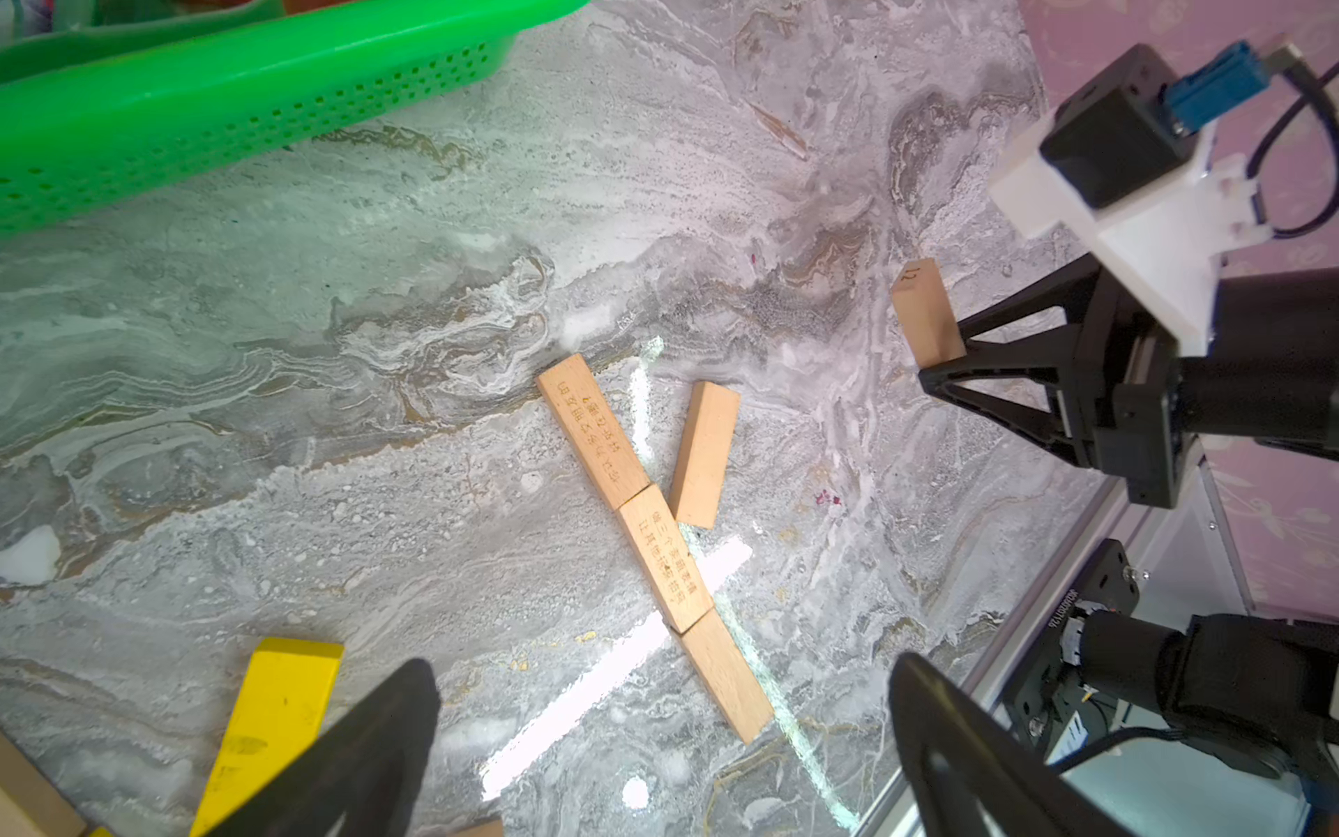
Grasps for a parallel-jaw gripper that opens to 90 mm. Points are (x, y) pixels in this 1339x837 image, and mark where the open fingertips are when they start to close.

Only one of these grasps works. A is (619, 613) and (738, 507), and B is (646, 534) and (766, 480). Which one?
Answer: A

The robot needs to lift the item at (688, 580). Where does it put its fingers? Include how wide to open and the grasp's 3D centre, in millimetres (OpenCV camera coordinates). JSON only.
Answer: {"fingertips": [[604, 548], [732, 485]], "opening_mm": 84, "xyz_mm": [5, 55, 265]}

